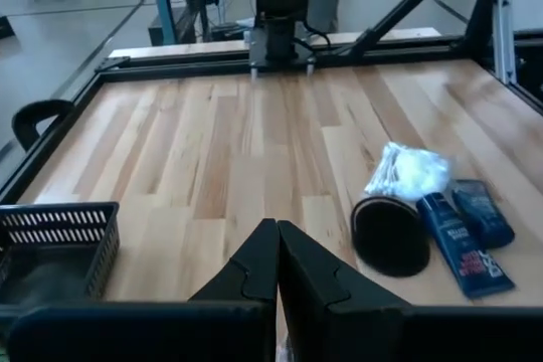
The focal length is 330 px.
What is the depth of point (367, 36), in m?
0.599
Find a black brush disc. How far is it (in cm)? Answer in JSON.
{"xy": [391, 246], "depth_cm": 32.1}
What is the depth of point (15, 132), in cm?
51.2
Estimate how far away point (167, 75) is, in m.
0.657
